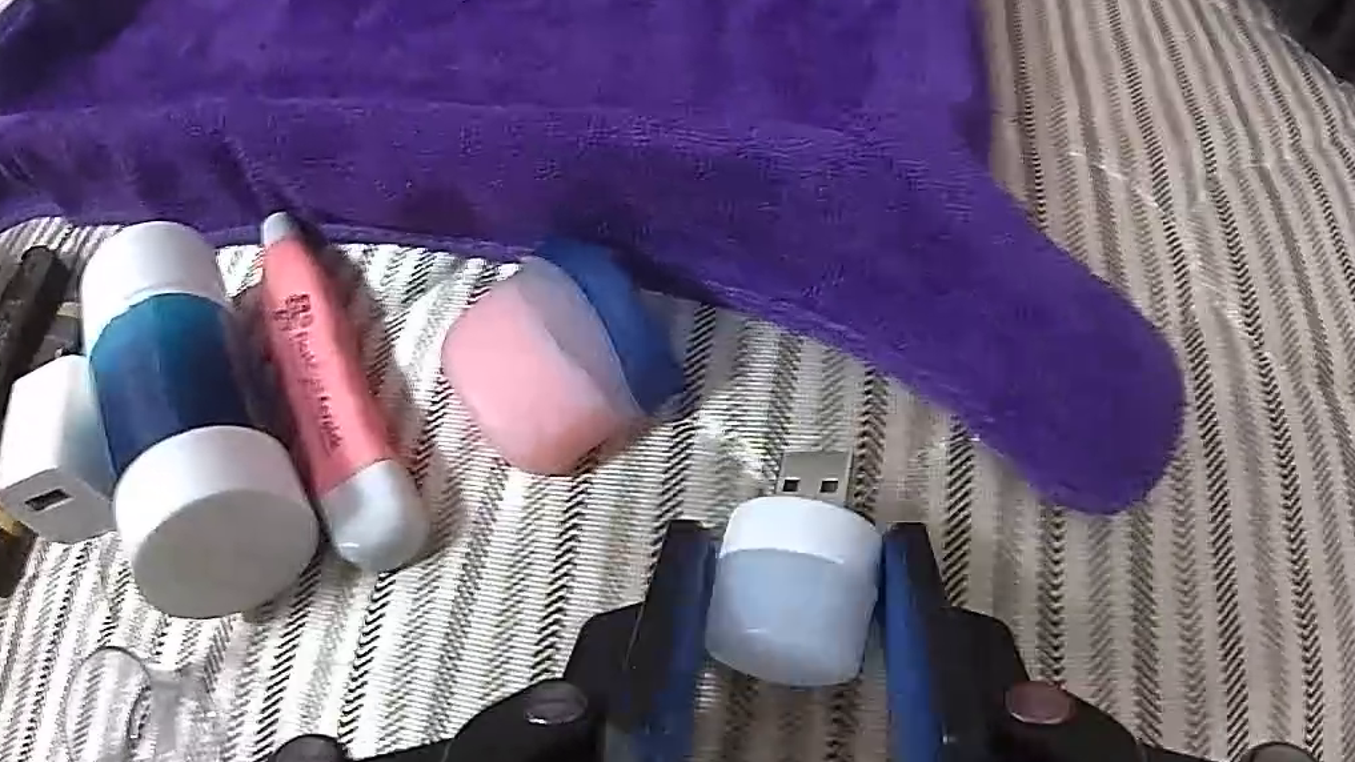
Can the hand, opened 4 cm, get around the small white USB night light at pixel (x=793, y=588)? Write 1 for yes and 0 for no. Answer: 1
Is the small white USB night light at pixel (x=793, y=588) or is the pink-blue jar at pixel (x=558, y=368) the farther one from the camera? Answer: the pink-blue jar
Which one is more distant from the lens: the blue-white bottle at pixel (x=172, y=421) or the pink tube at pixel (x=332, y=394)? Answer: the pink tube
